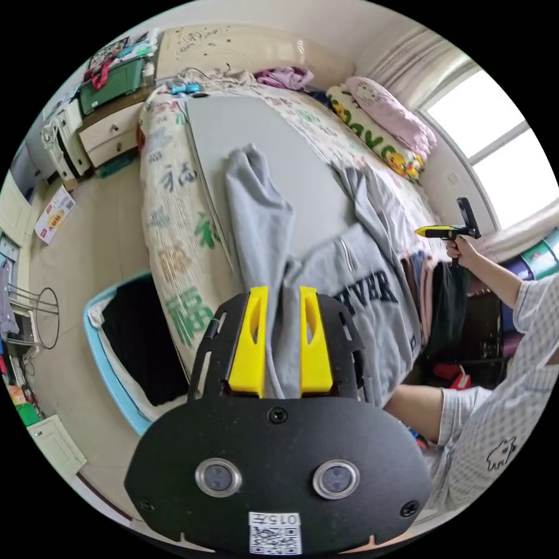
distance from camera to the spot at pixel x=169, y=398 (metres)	0.36
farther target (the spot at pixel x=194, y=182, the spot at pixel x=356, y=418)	spot at pixel x=194, y=182
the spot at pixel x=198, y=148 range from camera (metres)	0.37
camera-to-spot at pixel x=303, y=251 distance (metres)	0.37
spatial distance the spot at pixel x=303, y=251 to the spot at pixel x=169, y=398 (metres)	0.58
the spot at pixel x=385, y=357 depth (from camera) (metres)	0.37
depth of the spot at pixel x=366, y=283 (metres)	0.40
